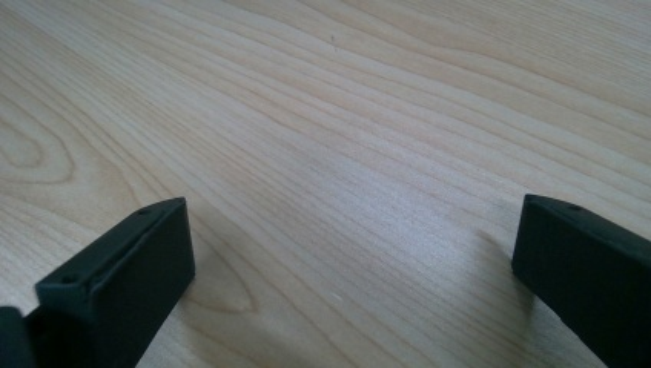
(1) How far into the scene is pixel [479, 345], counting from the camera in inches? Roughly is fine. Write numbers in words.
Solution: three inches
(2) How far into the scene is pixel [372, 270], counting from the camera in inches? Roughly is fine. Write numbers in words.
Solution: four inches
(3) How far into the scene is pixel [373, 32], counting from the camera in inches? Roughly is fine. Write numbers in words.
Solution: six inches
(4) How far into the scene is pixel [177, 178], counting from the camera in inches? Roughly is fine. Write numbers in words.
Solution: four inches
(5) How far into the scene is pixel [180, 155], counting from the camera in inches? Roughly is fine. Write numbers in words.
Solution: five inches
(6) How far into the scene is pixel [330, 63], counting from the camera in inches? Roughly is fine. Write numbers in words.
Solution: five inches
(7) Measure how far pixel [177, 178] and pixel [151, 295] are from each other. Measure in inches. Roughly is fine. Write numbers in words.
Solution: two inches
